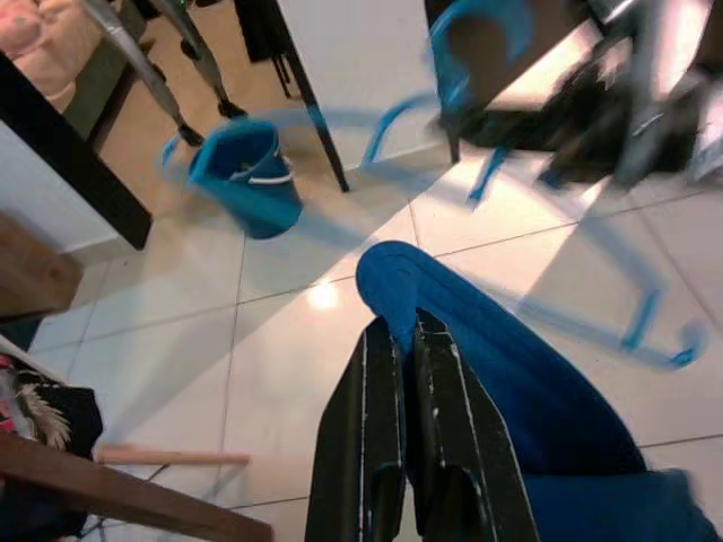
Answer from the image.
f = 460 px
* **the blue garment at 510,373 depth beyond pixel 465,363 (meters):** 0.051
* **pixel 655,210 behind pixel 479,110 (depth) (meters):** 0.807
